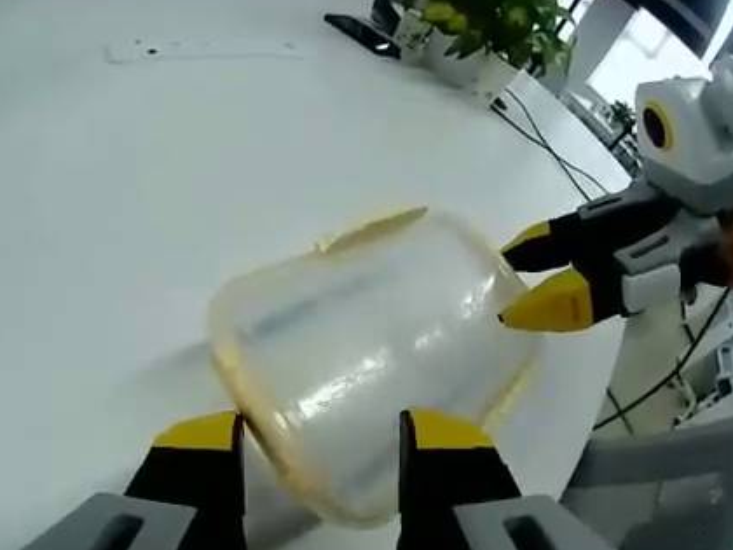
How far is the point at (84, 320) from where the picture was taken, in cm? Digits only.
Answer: 15.2
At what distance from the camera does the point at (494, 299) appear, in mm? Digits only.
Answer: 211
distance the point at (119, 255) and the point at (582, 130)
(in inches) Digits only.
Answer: 63.4
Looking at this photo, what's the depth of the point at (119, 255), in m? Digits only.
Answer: 0.181
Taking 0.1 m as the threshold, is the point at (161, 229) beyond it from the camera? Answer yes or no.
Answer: yes
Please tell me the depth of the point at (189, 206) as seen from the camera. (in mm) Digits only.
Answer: 225
